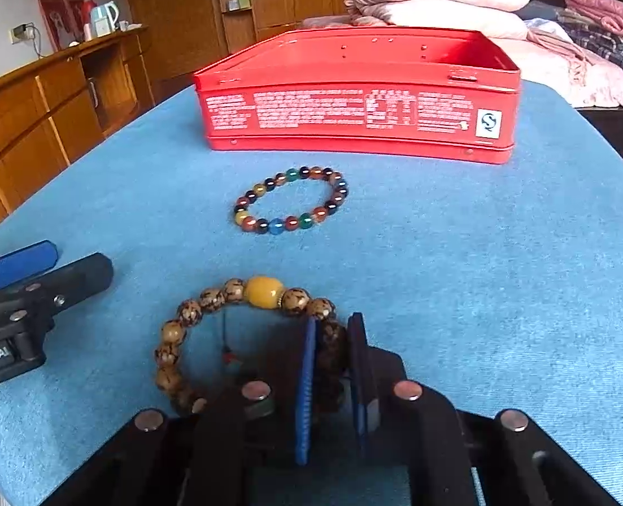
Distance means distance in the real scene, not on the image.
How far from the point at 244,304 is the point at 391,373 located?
80 millimetres

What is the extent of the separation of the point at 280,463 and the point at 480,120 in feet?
0.72

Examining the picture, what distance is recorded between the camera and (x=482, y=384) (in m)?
0.10

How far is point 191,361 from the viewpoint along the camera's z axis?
12.9 cm

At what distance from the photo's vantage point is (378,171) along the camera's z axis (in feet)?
0.72

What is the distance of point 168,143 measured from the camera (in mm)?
315

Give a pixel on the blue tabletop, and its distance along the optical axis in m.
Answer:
(499, 278), 0.139 m

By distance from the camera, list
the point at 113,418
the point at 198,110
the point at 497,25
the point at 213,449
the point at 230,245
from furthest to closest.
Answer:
the point at 497,25 → the point at 198,110 → the point at 230,245 → the point at 113,418 → the point at 213,449

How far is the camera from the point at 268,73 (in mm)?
218

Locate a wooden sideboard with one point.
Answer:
[19,125]

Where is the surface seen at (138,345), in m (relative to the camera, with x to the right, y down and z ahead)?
(-0.078, 0.042, 0.138)

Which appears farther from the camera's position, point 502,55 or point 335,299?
point 502,55

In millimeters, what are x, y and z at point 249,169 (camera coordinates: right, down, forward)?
(-45, -60, 244)

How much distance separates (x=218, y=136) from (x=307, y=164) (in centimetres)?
8.8

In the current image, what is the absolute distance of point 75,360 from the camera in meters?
0.13

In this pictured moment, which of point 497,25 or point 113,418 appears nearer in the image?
point 113,418

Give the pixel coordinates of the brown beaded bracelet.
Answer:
[216, 316]

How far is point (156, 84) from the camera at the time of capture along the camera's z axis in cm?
213.8

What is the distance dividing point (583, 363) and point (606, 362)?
13mm

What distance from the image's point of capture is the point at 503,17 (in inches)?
37.68

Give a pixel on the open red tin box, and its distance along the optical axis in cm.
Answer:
[358,108], 21.9 cm

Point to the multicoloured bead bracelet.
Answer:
(293, 201)
